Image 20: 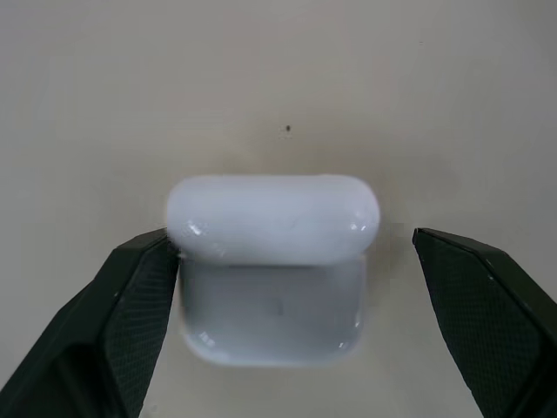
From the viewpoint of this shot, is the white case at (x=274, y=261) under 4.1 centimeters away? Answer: no
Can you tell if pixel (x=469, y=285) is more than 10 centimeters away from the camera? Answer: no
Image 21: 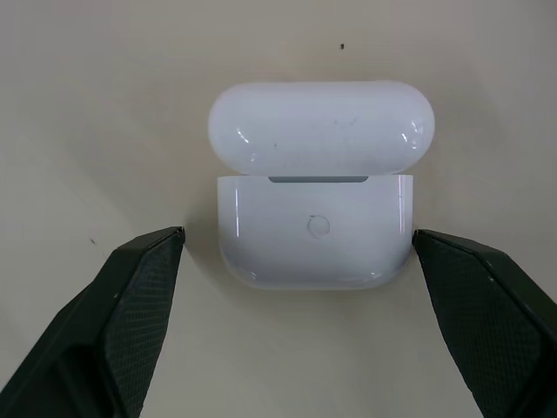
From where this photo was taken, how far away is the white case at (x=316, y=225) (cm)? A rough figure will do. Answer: Estimated at 9 centimeters.
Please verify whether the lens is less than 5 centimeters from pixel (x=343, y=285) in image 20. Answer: no
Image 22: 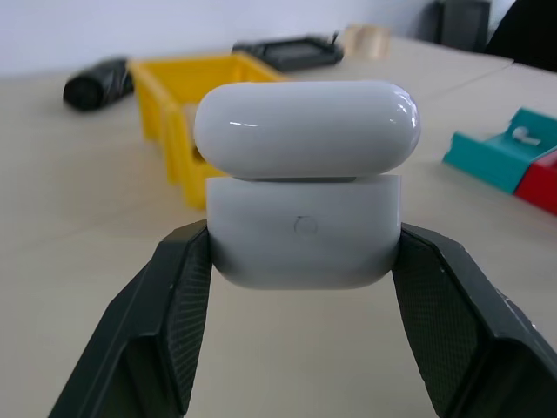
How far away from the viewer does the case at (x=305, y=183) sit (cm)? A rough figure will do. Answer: The camera is 8 centimeters from the case at (x=305, y=183).
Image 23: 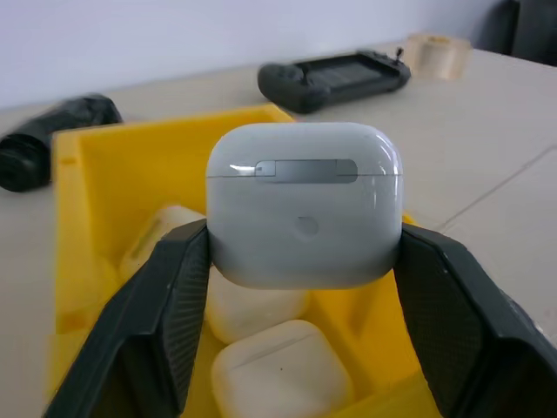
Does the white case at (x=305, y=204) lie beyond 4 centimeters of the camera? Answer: yes
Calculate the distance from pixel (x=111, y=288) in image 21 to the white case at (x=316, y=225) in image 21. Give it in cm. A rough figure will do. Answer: About 5 centimeters apart.
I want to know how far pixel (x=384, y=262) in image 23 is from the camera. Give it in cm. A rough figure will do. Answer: Close to 9 centimeters.
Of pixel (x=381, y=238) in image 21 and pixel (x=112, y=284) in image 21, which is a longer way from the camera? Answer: Pixel (x=381, y=238) in image 21 is the farther one.
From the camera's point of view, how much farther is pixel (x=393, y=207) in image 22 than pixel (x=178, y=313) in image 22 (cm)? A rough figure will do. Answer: 2 centimeters farther.
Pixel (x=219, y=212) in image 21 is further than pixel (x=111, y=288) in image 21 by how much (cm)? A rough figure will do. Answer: 3 centimeters.
